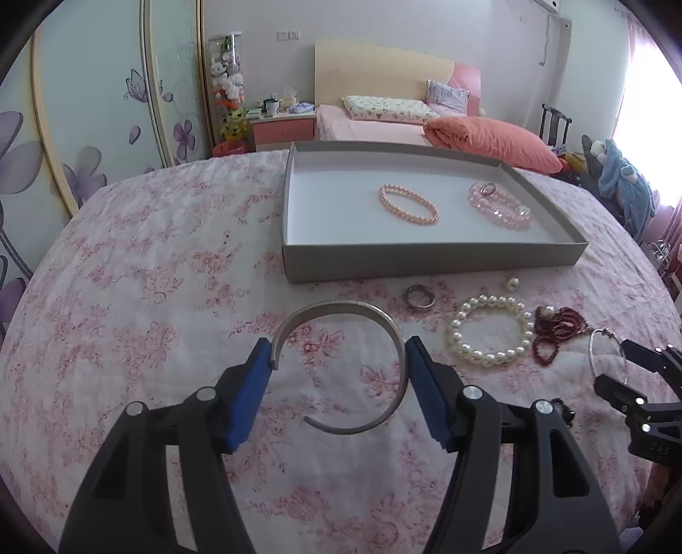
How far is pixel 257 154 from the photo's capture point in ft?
1.17

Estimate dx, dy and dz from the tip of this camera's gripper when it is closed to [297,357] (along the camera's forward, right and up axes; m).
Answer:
(0.018, -0.025, -0.012)

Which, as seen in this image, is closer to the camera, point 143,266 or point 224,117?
point 143,266

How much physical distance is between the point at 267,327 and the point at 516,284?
0.20m

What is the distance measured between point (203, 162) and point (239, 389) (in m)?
0.39

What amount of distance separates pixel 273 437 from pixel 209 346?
0.234 feet

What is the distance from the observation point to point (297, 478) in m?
0.10

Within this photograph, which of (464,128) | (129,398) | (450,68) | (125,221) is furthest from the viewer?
(450,68)

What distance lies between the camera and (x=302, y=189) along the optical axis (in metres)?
0.28

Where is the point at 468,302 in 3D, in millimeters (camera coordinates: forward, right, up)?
(176, 95, -18)

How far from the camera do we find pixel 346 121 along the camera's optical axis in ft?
4.82

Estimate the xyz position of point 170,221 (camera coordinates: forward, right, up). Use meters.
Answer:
(0.236, -0.184, 0.061)

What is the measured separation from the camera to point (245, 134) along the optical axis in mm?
1686

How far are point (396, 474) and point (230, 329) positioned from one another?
132 millimetres

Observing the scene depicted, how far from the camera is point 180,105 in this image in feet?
3.78

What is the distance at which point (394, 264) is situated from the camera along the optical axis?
18.2cm

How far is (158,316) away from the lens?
0.522 ft

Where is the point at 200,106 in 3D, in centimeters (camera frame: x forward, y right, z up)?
(146.9, -106.8, 130.9)

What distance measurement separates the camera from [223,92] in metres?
1.42

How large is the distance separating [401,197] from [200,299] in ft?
0.73

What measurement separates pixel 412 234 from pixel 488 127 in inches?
49.65

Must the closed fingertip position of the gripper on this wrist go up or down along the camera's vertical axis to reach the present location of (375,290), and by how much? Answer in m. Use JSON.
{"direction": "up", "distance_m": 0.026}

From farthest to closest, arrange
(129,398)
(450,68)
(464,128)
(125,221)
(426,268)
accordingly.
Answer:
(450,68), (464,128), (125,221), (426,268), (129,398)

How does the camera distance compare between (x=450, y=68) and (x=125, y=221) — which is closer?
(x=125, y=221)

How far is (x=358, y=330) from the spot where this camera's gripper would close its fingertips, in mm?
35

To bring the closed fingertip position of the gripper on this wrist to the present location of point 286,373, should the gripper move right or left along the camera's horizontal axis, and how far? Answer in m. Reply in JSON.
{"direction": "left", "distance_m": 0.030}

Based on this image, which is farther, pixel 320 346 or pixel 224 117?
pixel 224 117
